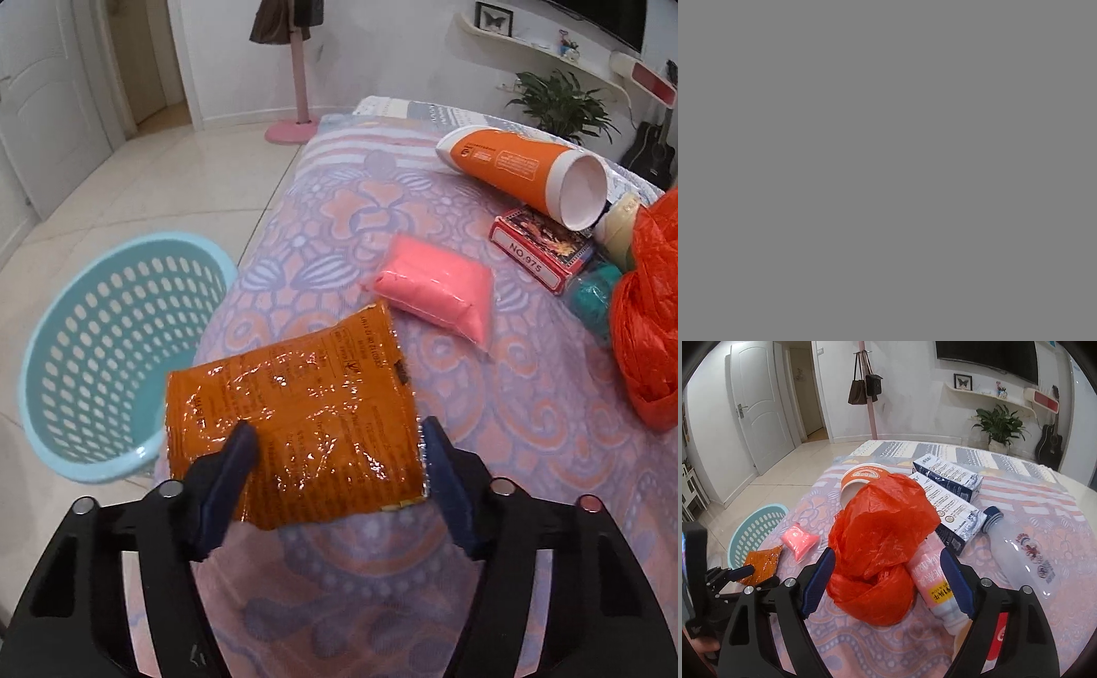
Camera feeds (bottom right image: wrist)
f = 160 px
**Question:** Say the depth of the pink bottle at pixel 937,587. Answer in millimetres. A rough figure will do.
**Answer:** That's 125 millimeters.

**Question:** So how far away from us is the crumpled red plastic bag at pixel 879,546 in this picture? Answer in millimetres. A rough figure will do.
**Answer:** Roughly 119 millimeters.

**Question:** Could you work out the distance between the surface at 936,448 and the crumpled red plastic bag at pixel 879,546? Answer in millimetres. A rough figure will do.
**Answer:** That's roughly 422 millimeters.

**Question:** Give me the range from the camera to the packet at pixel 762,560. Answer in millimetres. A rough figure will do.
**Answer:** It's roughly 181 millimeters from the lens.

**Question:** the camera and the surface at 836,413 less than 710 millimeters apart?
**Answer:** No

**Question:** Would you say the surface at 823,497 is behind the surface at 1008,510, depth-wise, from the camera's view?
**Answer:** Yes

